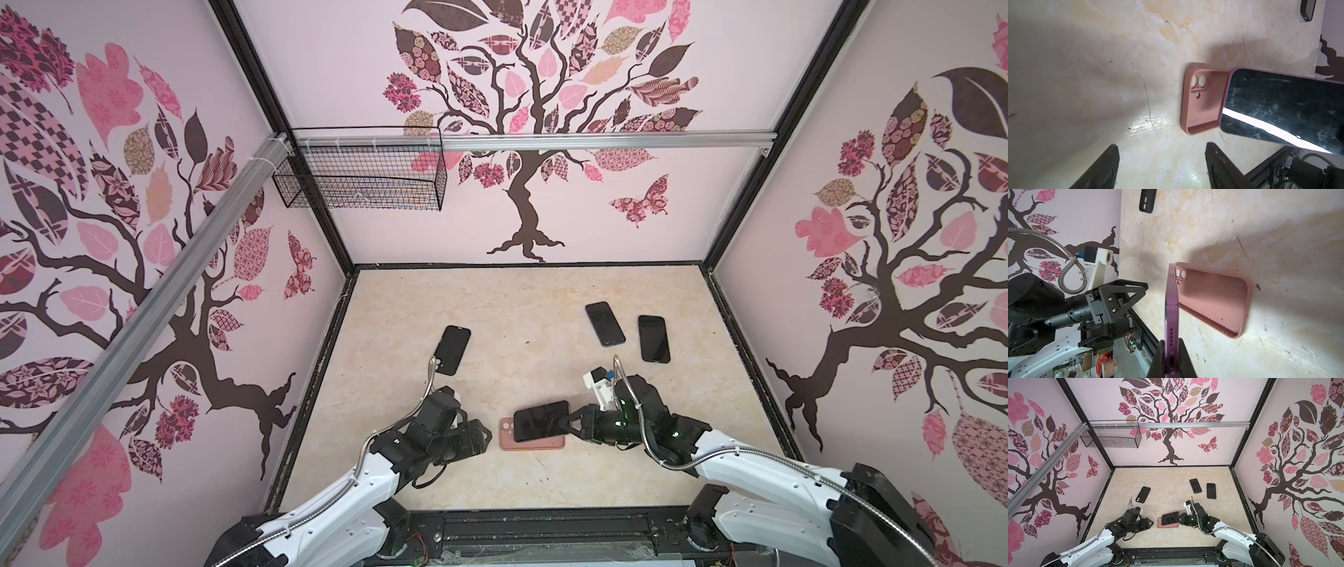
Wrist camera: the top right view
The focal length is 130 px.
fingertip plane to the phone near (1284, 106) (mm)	44
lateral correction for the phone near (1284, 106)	right
